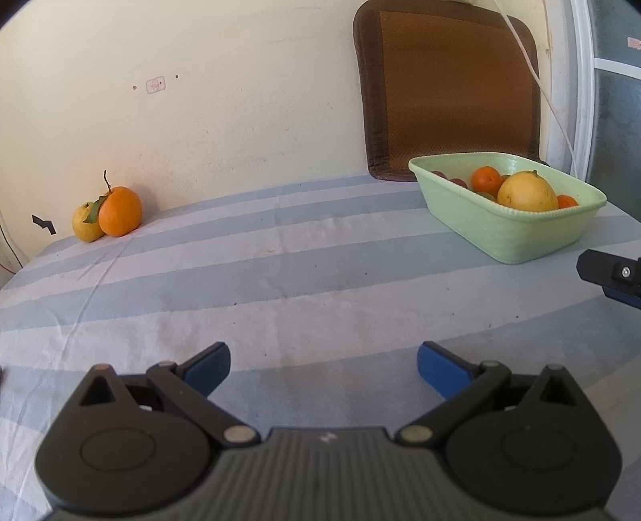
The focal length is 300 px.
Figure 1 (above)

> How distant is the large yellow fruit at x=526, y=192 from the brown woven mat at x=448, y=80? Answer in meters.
approx 0.306 m
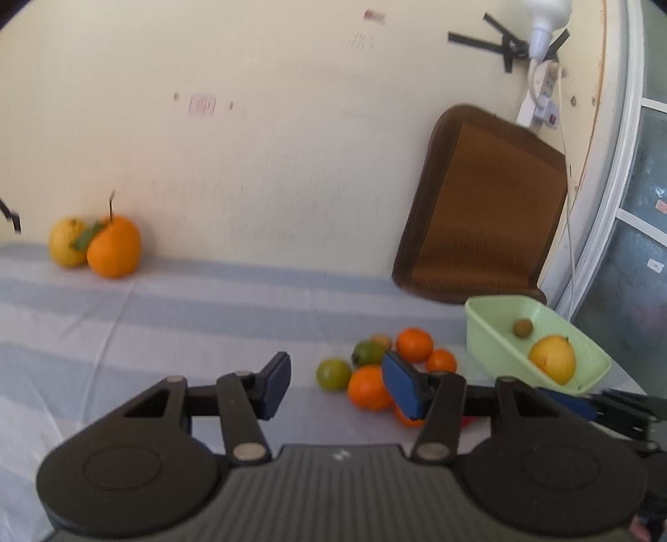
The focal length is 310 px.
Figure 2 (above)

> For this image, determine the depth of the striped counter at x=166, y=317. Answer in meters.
Somewhere near 0.282 m.
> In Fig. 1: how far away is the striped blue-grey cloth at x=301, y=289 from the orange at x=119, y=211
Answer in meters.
It comes to 0.354 m.
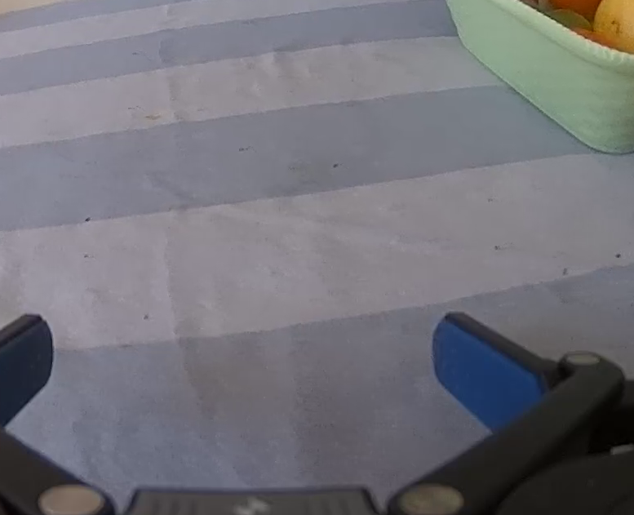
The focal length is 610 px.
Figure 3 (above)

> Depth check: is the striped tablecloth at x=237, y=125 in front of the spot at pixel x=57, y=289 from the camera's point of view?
no
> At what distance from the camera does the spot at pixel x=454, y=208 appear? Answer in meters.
That's 0.223 m.
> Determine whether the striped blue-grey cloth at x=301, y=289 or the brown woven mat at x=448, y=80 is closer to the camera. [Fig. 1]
The striped blue-grey cloth is the nearer one.
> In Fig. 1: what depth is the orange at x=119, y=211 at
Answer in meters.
The depth is 0.373 m.
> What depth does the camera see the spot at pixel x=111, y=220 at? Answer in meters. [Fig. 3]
It's 0.226 m away.
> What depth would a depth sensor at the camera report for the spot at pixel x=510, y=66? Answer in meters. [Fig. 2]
Depth: 0.376 m.
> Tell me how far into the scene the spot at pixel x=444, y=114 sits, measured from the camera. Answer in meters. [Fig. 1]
Maybe 0.426 m.
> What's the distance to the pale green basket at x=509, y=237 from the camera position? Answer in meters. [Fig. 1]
Roughly 0.192 m from the viewpoint.
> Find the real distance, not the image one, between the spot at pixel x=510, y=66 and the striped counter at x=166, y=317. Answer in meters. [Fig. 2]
The distance is about 0.633 m.
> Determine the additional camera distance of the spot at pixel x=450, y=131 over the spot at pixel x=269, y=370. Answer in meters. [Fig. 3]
Around 0.082 m, I think.
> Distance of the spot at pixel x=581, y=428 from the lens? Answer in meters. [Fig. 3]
About 0.078 m from the camera.
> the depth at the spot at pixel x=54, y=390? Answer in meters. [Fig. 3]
I'd estimate 0.171 m.
